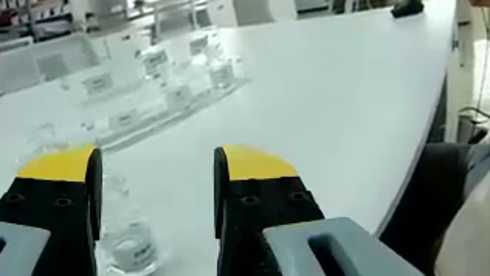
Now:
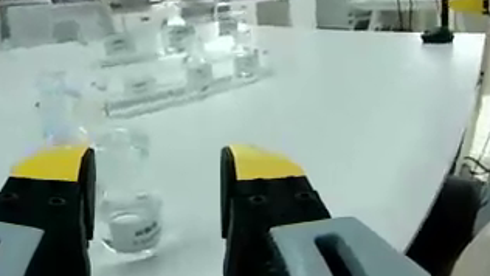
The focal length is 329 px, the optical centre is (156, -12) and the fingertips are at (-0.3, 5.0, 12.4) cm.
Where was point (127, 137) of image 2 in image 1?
[111, 181]
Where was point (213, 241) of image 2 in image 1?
[204, 253]
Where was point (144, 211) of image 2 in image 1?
[139, 236]
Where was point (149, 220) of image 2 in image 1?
[144, 243]
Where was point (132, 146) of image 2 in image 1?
[115, 190]
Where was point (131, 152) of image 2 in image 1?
[115, 195]
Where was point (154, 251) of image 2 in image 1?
[151, 269]
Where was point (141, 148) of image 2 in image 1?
[123, 190]
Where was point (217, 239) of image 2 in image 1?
[210, 245]
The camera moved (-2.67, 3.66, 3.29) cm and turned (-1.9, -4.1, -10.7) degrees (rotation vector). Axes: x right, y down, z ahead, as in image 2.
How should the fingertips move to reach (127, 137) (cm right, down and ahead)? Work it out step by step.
Same point in image 1: (111, 181)
Lens distortion: too large to triangulate
Depth by eye ≈ 18.2 cm
Right of the camera ≈ -1.7 cm
Down from the camera ≈ 8.9 cm
Offset = (right, down, depth) − fingertips = (-1.7, 8.9, 18.2) − (-0.3, 5.0, 12.4) = (-1.4, 3.9, 5.8) cm
If I closed now, would that point be between the fingertips? no
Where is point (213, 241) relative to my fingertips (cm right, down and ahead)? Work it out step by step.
Same point in image 1: (204, 253)
Lens distortion: too large to triangulate
Depth by eye ≈ 17.8 cm
Right of the camera ≈ 4.0 cm
Down from the camera ≈ 17.8 cm
Offset = (right, down, depth) − fingertips = (4.0, 17.8, 17.8) − (-0.3, 5.0, 12.4) = (4.3, 12.8, 5.4) cm
If I closed now, would that point be between the fingertips? no
